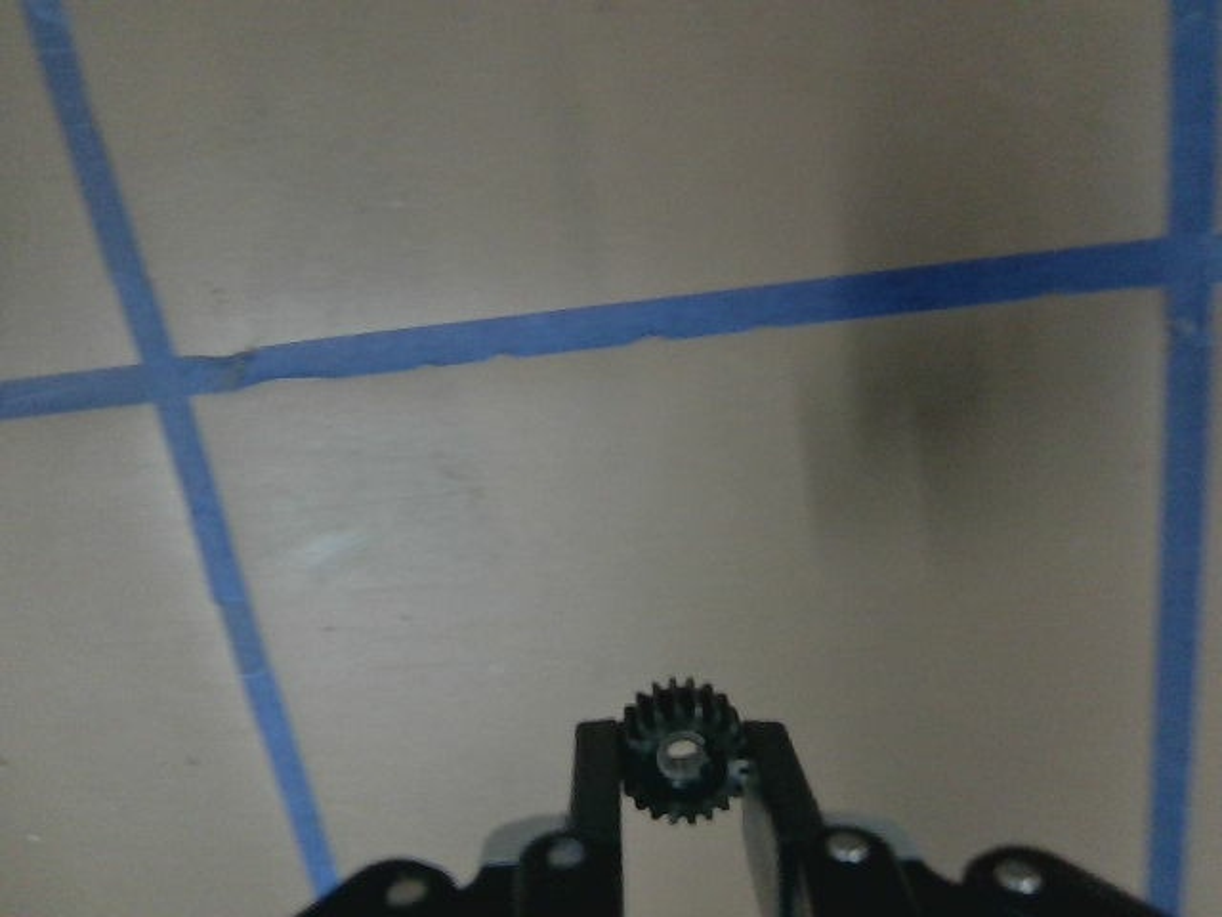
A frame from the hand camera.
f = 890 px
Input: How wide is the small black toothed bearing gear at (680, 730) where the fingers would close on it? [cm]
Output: Roughly 1.9 cm.
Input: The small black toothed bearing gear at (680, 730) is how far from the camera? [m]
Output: That's 0.144 m.
